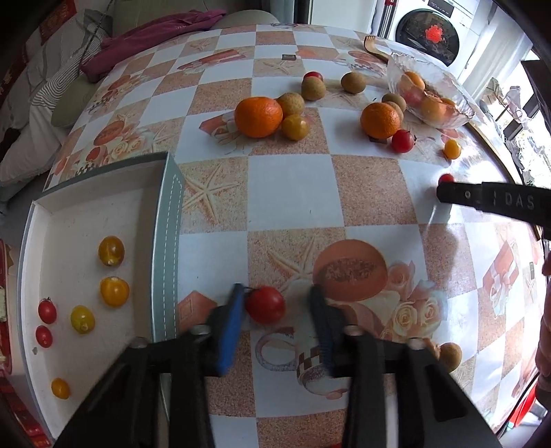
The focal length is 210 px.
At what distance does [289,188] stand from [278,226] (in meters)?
0.03

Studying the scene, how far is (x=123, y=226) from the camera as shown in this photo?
0.14m

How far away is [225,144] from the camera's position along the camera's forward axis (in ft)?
0.54

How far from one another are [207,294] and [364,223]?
11.7 cm

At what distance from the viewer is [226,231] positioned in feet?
0.46

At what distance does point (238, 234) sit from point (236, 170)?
0.05 meters

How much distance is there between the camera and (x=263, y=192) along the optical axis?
0.15 m

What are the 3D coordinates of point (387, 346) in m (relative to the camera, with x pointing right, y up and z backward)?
(0.044, -0.044, -0.068)

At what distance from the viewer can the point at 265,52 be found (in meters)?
0.23

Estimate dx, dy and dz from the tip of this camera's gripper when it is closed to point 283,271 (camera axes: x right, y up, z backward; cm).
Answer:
(0.4, 1.2, -0.1)

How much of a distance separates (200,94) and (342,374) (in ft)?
0.88

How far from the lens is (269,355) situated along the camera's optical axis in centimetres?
11.5

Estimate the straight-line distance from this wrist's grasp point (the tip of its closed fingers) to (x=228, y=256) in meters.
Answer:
0.04

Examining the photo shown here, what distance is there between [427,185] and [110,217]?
0.28 m

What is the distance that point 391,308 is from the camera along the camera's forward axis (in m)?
0.12

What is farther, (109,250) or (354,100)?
(354,100)

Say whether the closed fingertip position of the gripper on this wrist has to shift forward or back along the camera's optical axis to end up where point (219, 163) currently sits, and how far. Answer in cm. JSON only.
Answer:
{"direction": "forward", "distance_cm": 2.6}

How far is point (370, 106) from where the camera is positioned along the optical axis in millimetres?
150

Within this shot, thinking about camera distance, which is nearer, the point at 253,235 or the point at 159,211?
the point at 159,211

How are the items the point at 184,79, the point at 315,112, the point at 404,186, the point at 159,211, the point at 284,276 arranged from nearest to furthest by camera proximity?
1. the point at 159,211
2. the point at 284,276
3. the point at 404,186
4. the point at 315,112
5. the point at 184,79

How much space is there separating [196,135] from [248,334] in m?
0.17

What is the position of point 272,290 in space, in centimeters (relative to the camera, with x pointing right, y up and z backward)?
(-0.3, -3.1, -11.6)

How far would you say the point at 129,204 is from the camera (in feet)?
0.47

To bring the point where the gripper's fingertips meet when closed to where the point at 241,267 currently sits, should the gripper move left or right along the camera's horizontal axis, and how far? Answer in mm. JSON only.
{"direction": "left", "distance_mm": 22}

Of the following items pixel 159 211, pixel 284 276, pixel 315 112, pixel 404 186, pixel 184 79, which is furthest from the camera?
pixel 184 79

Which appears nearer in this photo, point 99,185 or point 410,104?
point 99,185

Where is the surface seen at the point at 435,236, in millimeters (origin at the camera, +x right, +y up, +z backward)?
(129, -1, -139)
